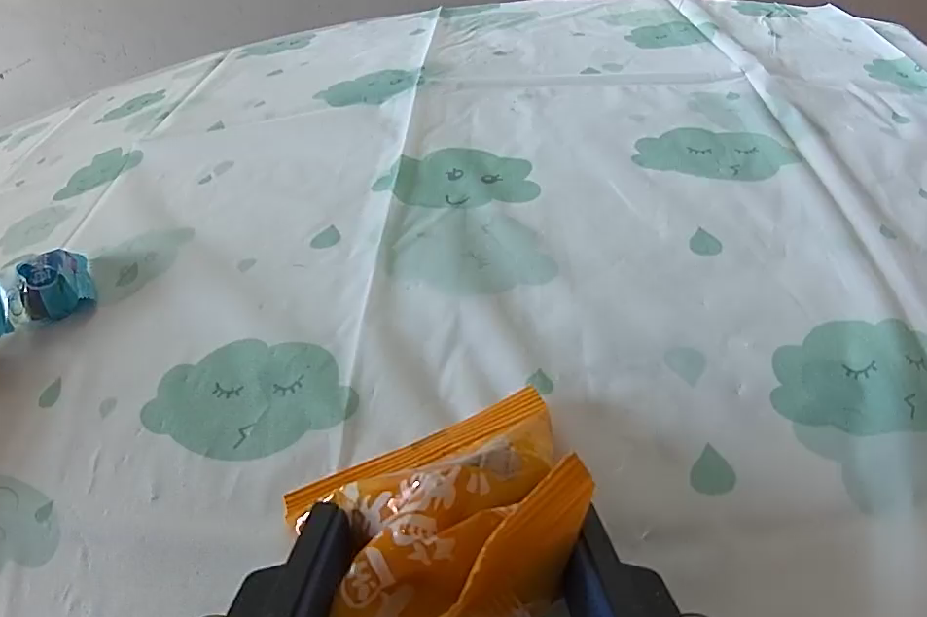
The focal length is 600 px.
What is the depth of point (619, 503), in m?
0.130
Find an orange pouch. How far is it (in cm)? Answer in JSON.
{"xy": [468, 519], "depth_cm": 9.7}
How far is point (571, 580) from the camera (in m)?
0.097
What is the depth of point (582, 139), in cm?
23.4
